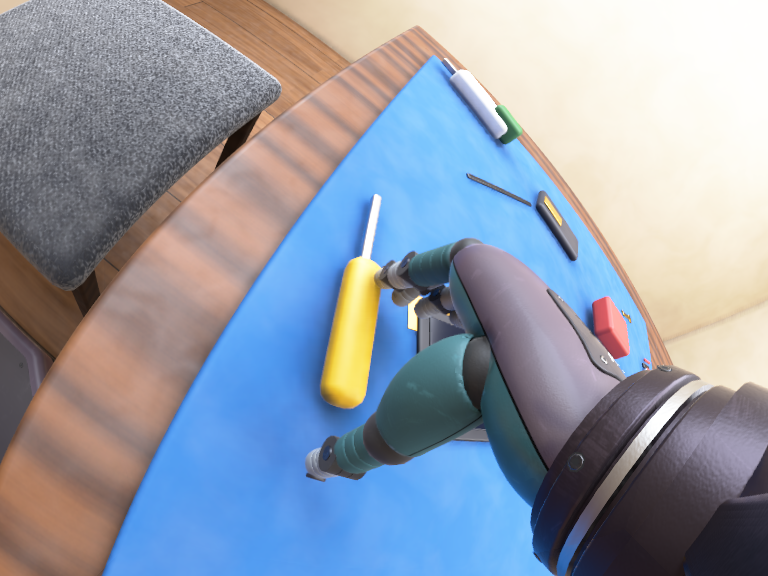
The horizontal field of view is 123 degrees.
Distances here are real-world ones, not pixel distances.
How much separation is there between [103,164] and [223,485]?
0.427 m

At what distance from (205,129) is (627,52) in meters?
1.890

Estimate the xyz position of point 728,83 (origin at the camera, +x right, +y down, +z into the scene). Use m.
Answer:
(1.810, -1.075, 1.014)

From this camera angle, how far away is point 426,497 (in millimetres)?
212

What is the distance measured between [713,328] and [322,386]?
3.506 meters

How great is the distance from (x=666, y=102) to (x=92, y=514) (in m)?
2.285

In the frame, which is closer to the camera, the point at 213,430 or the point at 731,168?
the point at 213,430

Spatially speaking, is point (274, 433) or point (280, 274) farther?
point (280, 274)

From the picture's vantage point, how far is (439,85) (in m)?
0.481

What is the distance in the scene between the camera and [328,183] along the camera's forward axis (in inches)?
10.34

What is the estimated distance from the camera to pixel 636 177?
167.7cm

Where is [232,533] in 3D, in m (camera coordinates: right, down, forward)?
(-0.075, 0.121, 0.136)

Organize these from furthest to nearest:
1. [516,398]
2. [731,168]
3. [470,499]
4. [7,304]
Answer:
[731,168]
[7,304]
[470,499]
[516,398]

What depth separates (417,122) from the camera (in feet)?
1.266

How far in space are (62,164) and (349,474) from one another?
484 mm

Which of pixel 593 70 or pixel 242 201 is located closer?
pixel 242 201

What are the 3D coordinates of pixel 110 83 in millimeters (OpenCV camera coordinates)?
(-417, -312, 368)

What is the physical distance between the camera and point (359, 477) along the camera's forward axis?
0.139 metres

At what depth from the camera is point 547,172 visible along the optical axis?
682 millimetres

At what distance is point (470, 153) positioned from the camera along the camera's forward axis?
1.448 ft

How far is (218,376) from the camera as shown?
16.5 centimetres

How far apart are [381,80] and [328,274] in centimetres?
30.0

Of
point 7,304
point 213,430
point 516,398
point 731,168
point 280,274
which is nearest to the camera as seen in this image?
point 516,398
